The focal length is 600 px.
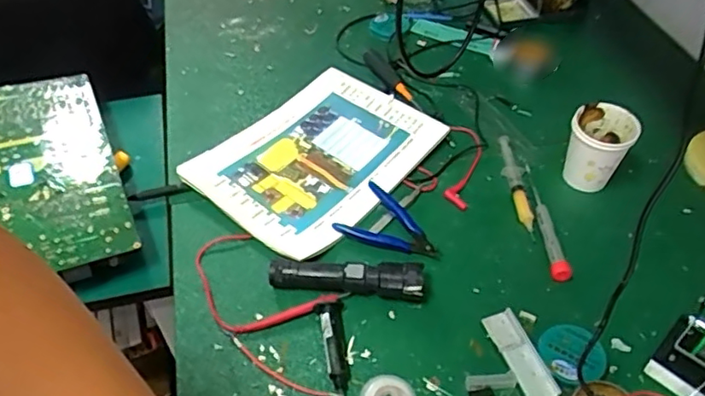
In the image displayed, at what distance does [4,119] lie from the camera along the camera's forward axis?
781 millimetres

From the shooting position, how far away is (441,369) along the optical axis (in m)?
0.591

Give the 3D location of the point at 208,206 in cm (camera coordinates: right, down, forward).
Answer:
(-17.5, 1.1, 72.9)

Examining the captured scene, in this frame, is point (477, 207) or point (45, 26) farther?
point (45, 26)

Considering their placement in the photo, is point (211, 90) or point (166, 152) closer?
point (166, 152)

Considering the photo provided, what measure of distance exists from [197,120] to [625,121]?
57.3 centimetres

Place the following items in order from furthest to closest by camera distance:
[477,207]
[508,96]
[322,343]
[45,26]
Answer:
1. [45,26]
2. [508,96]
3. [477,207]
4. [322,343]

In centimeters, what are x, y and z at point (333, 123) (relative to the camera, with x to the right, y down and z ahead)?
(-2.7, -10.3, 82.7)

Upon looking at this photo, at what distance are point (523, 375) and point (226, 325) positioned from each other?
0.303 metres

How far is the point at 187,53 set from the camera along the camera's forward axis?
1.002 metres

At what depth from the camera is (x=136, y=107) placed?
895 millimetres

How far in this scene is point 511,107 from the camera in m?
0.866

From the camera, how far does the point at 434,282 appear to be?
669 mm

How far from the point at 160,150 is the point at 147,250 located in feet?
0.542

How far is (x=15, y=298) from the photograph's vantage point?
301mm

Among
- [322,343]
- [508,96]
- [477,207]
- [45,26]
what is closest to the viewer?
[322,343]

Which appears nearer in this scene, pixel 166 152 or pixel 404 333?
pixel 404 333

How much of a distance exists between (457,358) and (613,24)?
0.778 m

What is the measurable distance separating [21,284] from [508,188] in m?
0.577

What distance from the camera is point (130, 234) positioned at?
2.157ft

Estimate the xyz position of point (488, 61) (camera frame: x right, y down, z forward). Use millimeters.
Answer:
(226, -228, 997)

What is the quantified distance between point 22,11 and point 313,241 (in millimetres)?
653

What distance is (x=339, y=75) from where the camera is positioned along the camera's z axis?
34.59 inches
